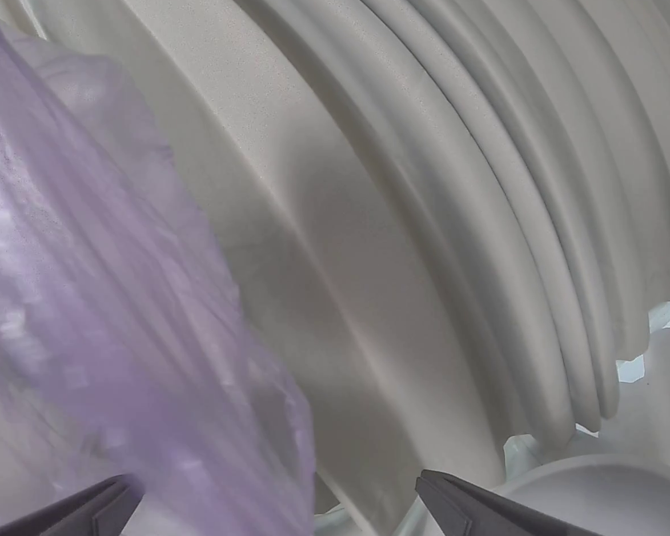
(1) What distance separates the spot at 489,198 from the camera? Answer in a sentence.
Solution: Seen from the camera, the spot at 489,198 lies at a depth of 33.1cm.
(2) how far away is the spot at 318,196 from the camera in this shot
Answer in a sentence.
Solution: Relative to the camera, the spot at 318,196 sits at a depth of 36.0cm.
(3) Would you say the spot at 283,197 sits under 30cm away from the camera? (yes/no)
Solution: No
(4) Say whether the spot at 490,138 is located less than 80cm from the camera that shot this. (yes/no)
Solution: Yes
